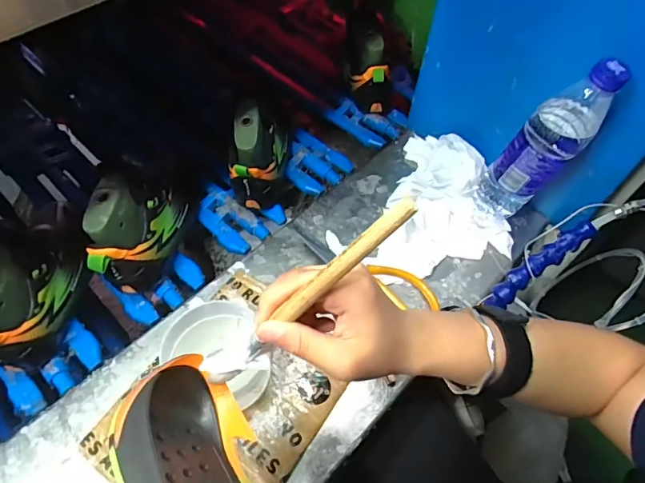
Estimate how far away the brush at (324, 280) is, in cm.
25.9
